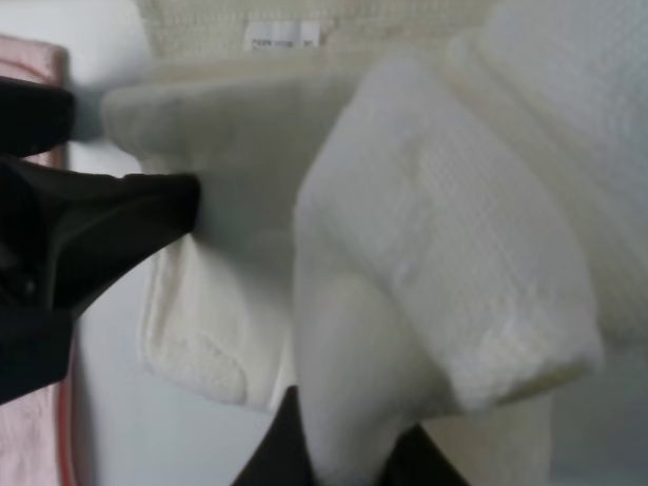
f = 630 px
Prompt: Tell which is farther away: the spot at [191, 163] or the spot at [113, 346].
Response: the spot at [113, 346]

Prompt: Tell which is farther away: the spot at [116, 36] or the spot at [120, 435].
Response: the spot at [116, 36]

Prompt: Tell which is farther away: the spot at [13, 445] or the spot at [207, 400].
Response: the spot at [13, 445]

Prompt: Depth reading at the spot at [81, 144]?
Response: 0.256 m

Prompt: how far apart the spot at [207, 400] and the spot at [116, 36]
Response: 0.141 m

Prompt: In three-dimensional space, how far apart are the spot at [113, 346] and the spot at [81, 144]?
Response: 0.088 m

